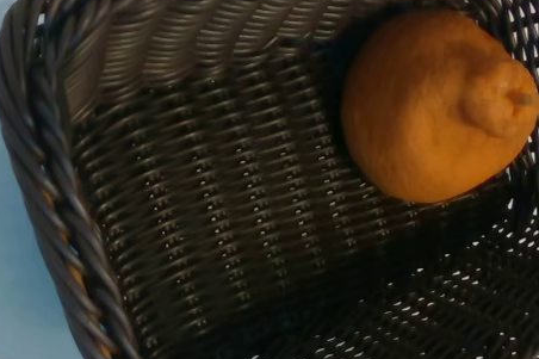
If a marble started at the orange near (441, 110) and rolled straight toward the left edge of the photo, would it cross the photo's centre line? yes
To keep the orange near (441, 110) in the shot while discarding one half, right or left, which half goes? left
